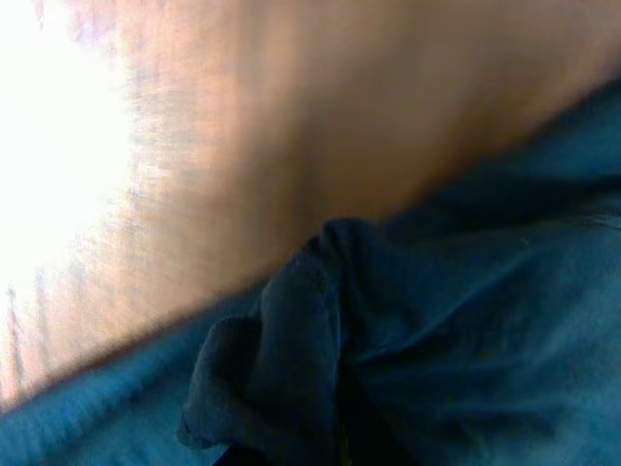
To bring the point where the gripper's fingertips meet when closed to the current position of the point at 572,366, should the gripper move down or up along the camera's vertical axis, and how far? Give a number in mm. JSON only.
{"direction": "down", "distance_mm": 20}

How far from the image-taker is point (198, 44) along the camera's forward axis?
114 millimetres

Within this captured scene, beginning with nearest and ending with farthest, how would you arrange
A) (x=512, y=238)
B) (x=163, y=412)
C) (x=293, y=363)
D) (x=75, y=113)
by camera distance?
(x=293, y=363) → (x=75, y=113) → (x=163, y=412) → (x=512, y=238)

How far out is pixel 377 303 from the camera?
0.134 meters

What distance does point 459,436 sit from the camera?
6.00 inches

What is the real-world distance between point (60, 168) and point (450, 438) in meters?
0.154

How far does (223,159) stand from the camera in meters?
0.125

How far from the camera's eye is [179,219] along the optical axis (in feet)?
0.413

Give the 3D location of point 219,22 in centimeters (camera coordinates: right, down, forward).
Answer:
(-2.5, -5.7, 11.5)

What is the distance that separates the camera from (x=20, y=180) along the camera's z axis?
4.22 inches

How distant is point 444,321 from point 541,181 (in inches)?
2.66

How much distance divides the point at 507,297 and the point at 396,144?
70 millimetres

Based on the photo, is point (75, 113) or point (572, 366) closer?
point (75, 113)

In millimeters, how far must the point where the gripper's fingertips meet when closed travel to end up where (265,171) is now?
66

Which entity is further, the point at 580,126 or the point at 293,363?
the point at 580,126

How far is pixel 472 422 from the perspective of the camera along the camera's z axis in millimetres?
154

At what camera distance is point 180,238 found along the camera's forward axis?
0.419 feet

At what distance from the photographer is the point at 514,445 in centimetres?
16.0

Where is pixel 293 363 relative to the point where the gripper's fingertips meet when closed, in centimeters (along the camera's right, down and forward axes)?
(-0.4, -0.7, -1.0)

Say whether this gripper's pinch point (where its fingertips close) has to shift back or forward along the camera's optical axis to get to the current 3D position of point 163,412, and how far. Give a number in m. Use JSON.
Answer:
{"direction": "forward", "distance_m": 0.038}

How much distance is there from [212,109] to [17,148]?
5.0cm

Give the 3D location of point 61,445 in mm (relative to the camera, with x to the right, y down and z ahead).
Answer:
(-77, 66, 130)

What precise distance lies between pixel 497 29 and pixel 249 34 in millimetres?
90

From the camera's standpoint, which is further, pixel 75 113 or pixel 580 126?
pixel 580 126

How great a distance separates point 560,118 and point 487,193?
45mm

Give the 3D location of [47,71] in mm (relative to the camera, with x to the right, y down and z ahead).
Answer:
(-64, -39, 103)

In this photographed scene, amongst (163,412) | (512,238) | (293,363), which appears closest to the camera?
(293,363)
